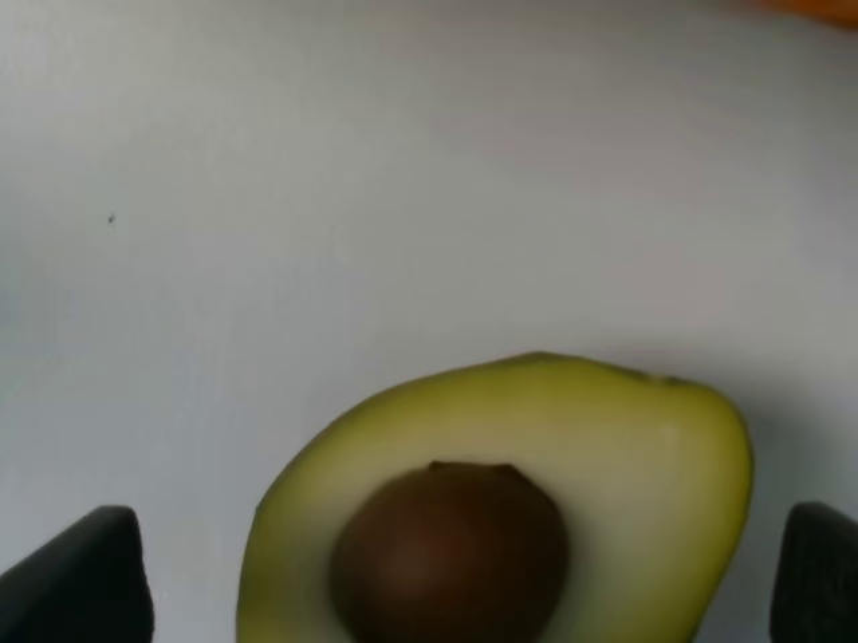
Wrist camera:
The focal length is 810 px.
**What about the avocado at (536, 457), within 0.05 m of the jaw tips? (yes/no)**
Yes

